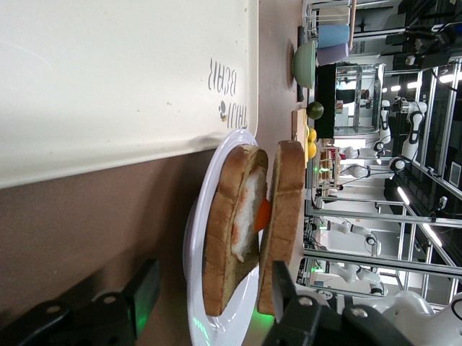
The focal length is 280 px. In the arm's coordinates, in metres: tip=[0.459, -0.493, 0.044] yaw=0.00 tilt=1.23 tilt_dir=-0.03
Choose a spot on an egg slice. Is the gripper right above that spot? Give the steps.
Egg slice: at (246, 214)
Where the gripper would land: (190, 277)
Gap right in the image ≈ 0.082 m
Gap up in the image ≈ 0.019 m
Image right, in the arm's axes = (cos(yaw), sin(yaw)) = (cos(0.00), sin(0.00)) = (1.000, 0.000)
Image up, in the arm's axes = (-sin(yaw), cos(yaw)) = (0.000, 1.000)
Move = gap right × image right + gap up × image up = 0.082 × (1.000, 0.000) + 0.019 × (0.000, 1.000) = (0.082, 0.019) m
New position = tip + move = (0.459, -0.493) + (0.082, 0.019) = (0.541, -0.474) m
Distance to move = √(0.082² + 0.019²) = 0.084 m
Lined up (within 0.02 m)? 0.084 ≥ 0.02, so no
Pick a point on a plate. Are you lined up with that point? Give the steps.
Plate: at (193, 238)
Where the gripper would land: (190, 277)
Gap right in the image ≈ 0.005 m
Gap up in the image ≈ 0.023 m
Image right, in the arm's axes = (cos(yaw), sin(yaw)) = (cos(0.00), sin(0.00)) = (1.000, 0.000)
Image up, in the arm's axes = (-sin(yaw), cos(yaw)) = (0.000, 1.000)
Move = gap right × image right + gap up × image up = 0.005 × (1.000, 0.000) + 0.023 × (0.000, 1.000) = (0.005, 0.023) m
New position = tip + move = (0.459, -0.493) + (0.005, 0.023) = (0.464, -0.470) m
Distance to move = √(0.005² + 0.023²) = 0.024 m
Lined up (within 0.02 m)? 0.024 ≥ 0.02, so no
